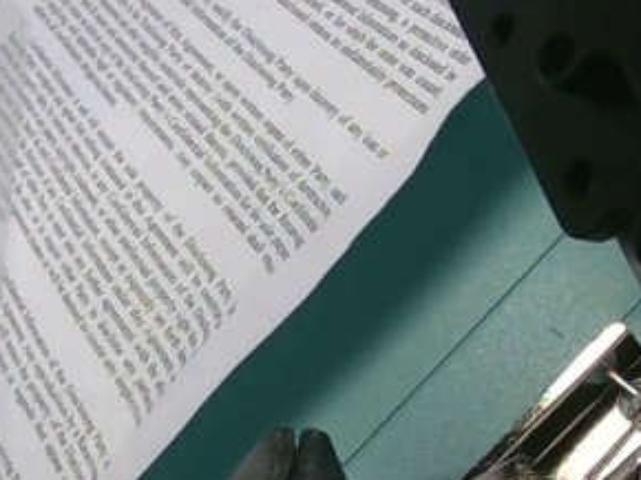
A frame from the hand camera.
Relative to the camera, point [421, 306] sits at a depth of 178 mm.
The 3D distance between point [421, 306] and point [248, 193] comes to 59 mm.
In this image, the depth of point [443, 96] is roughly 196 mm.
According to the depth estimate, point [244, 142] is 225 mm from the camera.
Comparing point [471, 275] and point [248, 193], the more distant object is point [248, 193].
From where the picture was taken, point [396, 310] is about 181 mm away.
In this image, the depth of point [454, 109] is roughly 193 mm.
